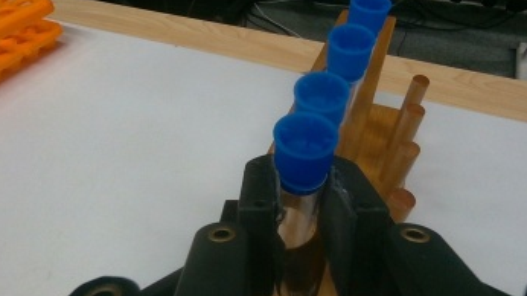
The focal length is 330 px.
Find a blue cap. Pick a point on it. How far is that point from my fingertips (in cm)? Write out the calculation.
Where the fingertips would meet: pixel (291, 185), depth ≈ 11.2 cm
Blue cap: pixel (322, 90), depth ≈ 8.0 cm
Ahead = object depth − fingertip depth = 8.0 − 11.2 = -3.2 cm
Right of the fingertips ≈ 0.5 cm
Down from the fingertips ≈ -2.5 cm
Distance = √(ahead² + right² + down²) = √((-3.2)² + 0.5² + (-2.5)²) = 4.1 cm
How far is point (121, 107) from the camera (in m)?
0.291
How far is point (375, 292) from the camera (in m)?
0.077
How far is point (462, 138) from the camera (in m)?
0.255
